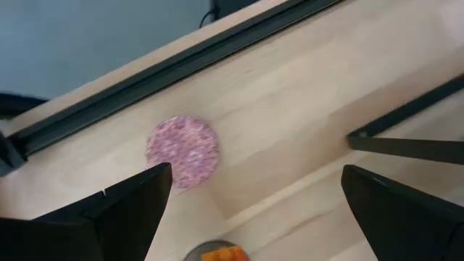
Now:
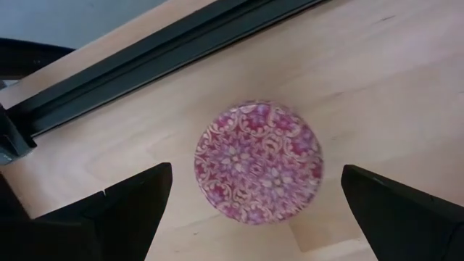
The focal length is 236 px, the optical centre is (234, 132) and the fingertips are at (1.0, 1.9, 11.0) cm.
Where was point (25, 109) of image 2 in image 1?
[21, 135]
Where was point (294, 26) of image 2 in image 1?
[200, 77]
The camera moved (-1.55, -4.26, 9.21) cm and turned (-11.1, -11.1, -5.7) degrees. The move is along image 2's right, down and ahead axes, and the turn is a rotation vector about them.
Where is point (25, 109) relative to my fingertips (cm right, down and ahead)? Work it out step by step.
In image 1: (21, 135)
Lens distortion: small
Corrected for the turn = (21, 135) rotated by (11.1, 11.1, 5.7) degrees = (91, 75)
Parallax in x = 91 − 25 = 66 px
Pixels from centre = 91 − 234 = -143 px
Depth = (focal length × move right − pixels from centre × move ahead) / parallax = (236 × (-1.55) − (-143) × 9.21) / 66 = (-365.8 − (-1317.03)) / 66 = 951.23 / 66 = 14.4 cm
Right of the camera ≈ -13.0 cm
Down from the camera ≈ -1.5 cm
From the fingertips = (right, down, depth) − fingertips = (-13.0, -1.5, 14.4) − (1.0, 1.9, 11.0) = (-14.0, -3.4, 3.4) cm
If I closed now, would that point be between the fingertips? no
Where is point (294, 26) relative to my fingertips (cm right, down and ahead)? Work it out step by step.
In image 1: (200, 77)
Lens distortion: small
Corrected for the turn = (200, 77) rotated by (11.1, 11.1, 5.7) degrees = (254, 25)
Parallax in x = 254 − 294 = -40 px
Pixels from centre = 254 − 234 = 20 px
Depth = (focal length × move right − pixels from centre × move ahead) / parallax = (236 × (-1.55) − 20 × 9.21) / (-40) = (-365.8 − 184.2) / (-40) = -550 / (-40) = 13.8 cm
Right of the camera = (x − centre x) × depth / focal length = (294 − 234) × 13.8 / 236 = 3.5 cm
Down from the camera = (y − centre y) × depth / focal length = (26 − 132) × 13.8 / 236 = -6.2 cm
From the fingertips = (right, down, depth) − fingertips = (3.5, -6.2, 13.8) − (1.0, 1.9, 11.0) = (2.5, -8.1, 2.8) cm
If I closed now, would that point be between the fingertips? no
